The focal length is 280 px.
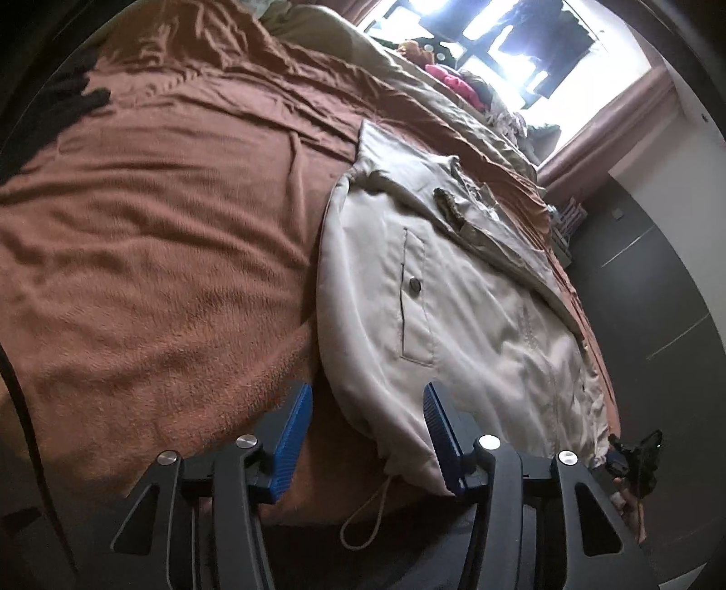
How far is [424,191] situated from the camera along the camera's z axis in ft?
1.367

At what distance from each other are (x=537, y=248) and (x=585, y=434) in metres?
0.656

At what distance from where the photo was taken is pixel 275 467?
0.224ft

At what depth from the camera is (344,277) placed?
0.609 feet

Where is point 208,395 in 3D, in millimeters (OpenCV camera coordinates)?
(-78, 41, 120)

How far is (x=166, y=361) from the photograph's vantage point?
4.56 inches

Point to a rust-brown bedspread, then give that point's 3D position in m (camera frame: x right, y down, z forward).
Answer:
(159, 254), at (-0.132, -0.039, 0.142)

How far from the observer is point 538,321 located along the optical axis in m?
0.397

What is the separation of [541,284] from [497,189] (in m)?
0.535

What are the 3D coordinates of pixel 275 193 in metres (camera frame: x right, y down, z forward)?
(-0.081, -0.112, 0.231)

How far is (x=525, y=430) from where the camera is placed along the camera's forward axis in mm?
220

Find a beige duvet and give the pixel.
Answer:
(408,68)

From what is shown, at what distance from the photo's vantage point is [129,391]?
9.6 cm

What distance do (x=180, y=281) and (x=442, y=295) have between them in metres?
0.230

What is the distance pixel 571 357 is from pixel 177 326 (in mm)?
551

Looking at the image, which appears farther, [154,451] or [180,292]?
[180,292]

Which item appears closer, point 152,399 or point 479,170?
point 152,399

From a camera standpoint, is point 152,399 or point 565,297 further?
point 565,297

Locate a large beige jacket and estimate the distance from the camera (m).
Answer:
[458, 312], 0.276 m

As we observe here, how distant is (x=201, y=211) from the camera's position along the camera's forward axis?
17.7 centimetres
